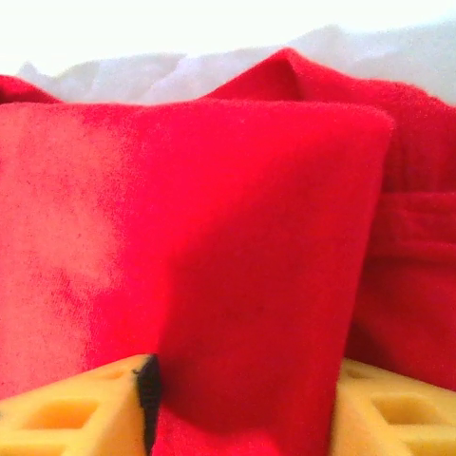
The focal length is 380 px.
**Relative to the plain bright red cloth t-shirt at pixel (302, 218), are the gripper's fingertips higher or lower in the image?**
lower

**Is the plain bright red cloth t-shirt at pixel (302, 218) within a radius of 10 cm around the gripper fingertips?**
yes

